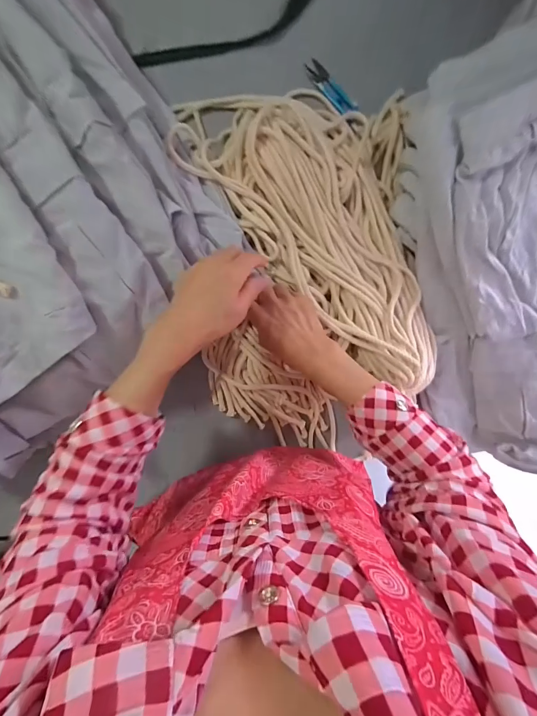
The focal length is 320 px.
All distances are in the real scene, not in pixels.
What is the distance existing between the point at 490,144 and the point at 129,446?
0.463 meters

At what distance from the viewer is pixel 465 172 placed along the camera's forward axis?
344 millimetres

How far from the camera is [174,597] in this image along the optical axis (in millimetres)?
196

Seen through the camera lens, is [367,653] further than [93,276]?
No

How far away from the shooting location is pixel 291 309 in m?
0.365

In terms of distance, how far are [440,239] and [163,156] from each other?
0.328 metres

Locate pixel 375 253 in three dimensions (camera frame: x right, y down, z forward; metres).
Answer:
(0.137, -0.134, 0.413)

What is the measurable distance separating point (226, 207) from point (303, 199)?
3.75 inches

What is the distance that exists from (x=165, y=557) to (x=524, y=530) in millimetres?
2057

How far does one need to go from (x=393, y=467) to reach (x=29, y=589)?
1.035 feet

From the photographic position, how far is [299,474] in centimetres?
32.4

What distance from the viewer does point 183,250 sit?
0.358 meters

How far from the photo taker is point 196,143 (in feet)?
1.312

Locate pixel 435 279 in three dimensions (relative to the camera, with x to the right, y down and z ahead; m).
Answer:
(0.211, -0.099, 0.410)

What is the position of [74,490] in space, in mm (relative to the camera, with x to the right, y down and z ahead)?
(-155, 106, 259)

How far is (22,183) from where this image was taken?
28.4cm

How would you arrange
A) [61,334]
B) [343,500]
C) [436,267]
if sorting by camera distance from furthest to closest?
[436,267], [61,334], [343,500]

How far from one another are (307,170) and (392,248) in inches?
5.70

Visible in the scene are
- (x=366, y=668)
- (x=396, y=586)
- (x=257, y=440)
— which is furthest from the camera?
(x=257, y=440)

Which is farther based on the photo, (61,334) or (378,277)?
(378,277)

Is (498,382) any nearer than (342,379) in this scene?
No

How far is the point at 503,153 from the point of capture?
1.110 ft

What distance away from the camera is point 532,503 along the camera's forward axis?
5.252 feet
